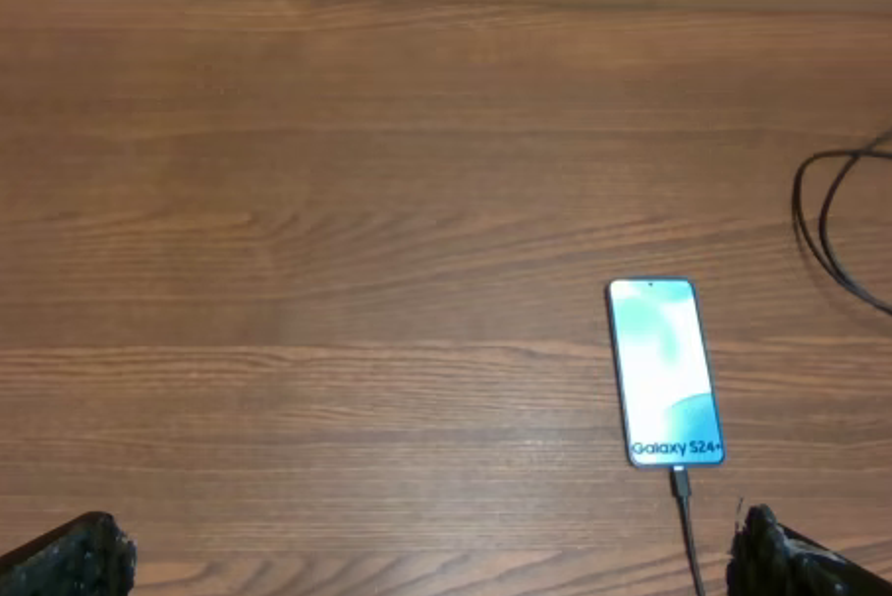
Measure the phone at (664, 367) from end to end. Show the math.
True span ≈ 15.7 cm
Endpoints: (653, 279), (678, 464)
Span in the image = sqrt((678 - 653)^2 + (464 - 279)^2) = 187 px
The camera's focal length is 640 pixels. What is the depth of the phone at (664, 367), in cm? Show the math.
Depth = focal length * true span / span in the image = 640 * 15.7 / 187 = 53.7 cm
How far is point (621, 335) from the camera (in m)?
0.530
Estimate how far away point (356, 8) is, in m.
0.652
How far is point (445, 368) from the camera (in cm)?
51.5
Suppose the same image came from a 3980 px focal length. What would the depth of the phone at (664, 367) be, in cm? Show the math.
Depth = focal length * true span / span in the image = 3980 * 15.7 / 187 = 334.1 cm
